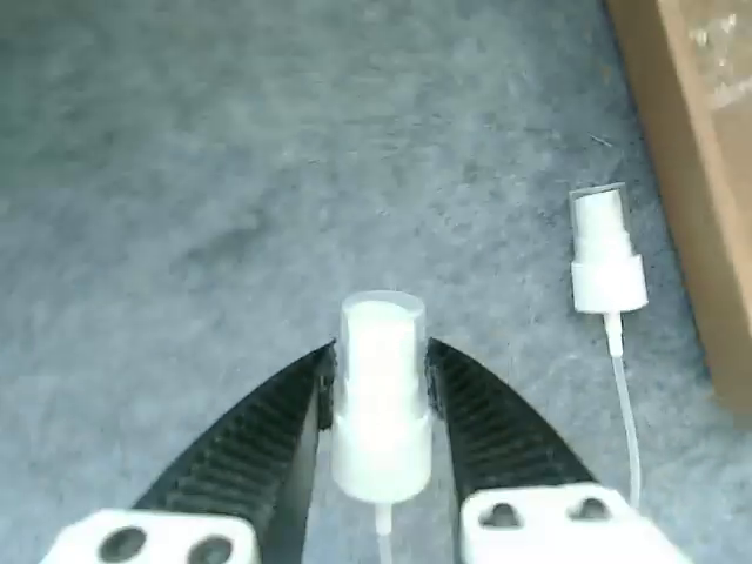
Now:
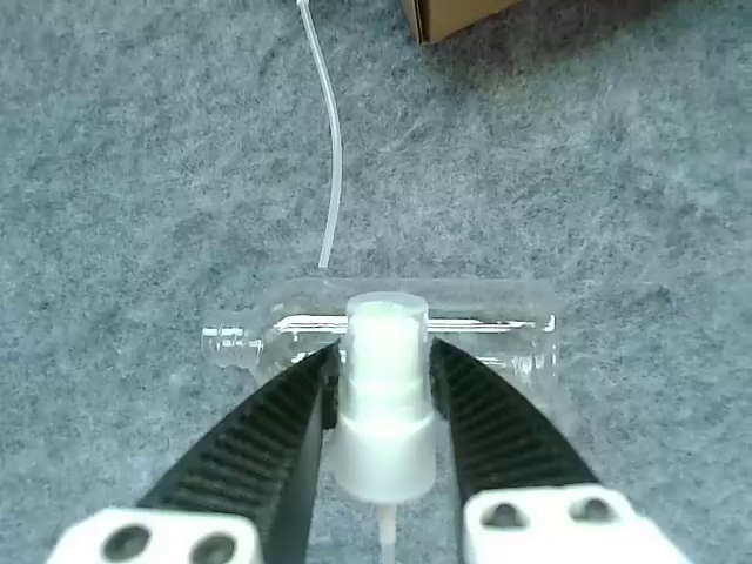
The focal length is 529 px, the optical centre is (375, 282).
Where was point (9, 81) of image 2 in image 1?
[285, 349]
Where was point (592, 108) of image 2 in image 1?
out of view
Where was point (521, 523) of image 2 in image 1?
on the gripper
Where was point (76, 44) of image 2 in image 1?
hidden
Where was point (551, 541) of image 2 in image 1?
on the gripper
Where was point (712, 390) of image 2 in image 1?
out of view
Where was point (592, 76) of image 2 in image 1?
out of view
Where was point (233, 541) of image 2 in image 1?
on the gripper
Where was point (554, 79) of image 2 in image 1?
out of view
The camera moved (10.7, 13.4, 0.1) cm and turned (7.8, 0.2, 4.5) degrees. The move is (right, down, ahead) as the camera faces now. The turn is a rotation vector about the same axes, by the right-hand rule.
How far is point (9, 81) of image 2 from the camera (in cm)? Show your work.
Match in image 1: (285, 349)
Lens distortion: small
With the camera's turn undone = (285, 349) rotated by (-7.8, -0.2, -4.5) degrees = (289, 431)
Shift in y = 431 - 81 = 350 px
Pixels from centre = 431 - 282 = 149 px
Depth = (focal length * move down - pixels from centre * move ahead) / shift = (529 * 13.4 - 149 * 0.1) / 350 = (7088.6 - 14.9) / 350 = 7073.7 / 350 = 20.2 cm
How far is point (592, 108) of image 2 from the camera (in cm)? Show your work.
Match in image 1: out of view, so can't triangulate
Estimated depth: about 17.8 cm
